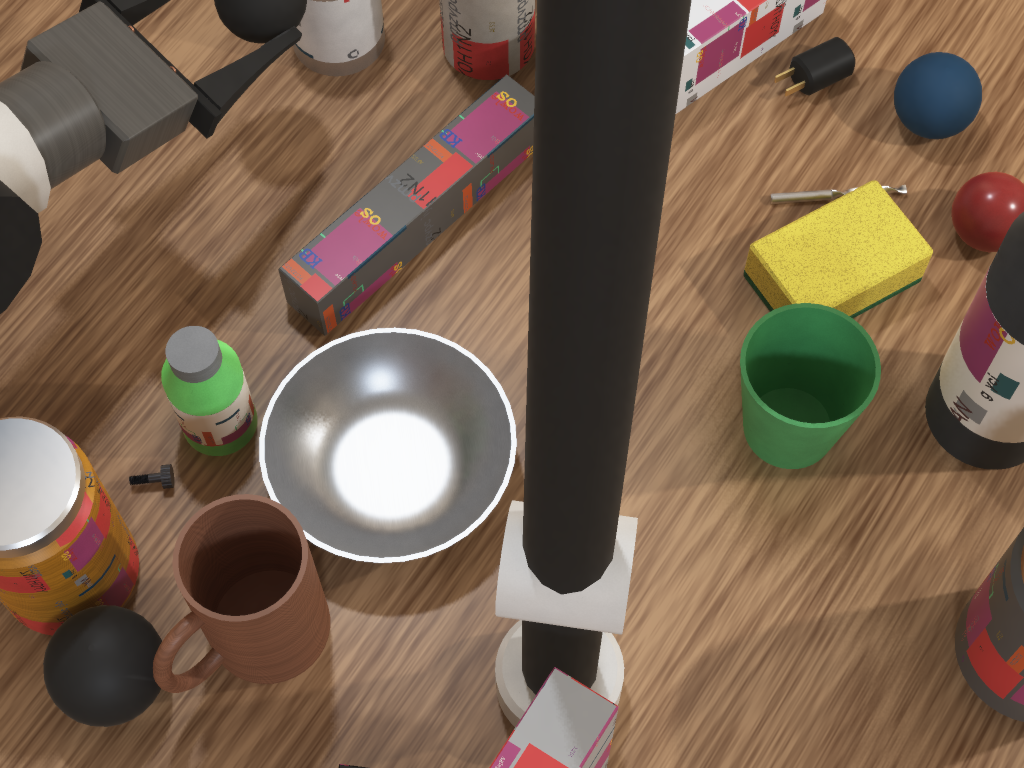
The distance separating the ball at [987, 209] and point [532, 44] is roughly 32.3 cm.
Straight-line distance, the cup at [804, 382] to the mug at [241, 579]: 36.1 cm.
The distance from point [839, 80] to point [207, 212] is 43.4 cm.
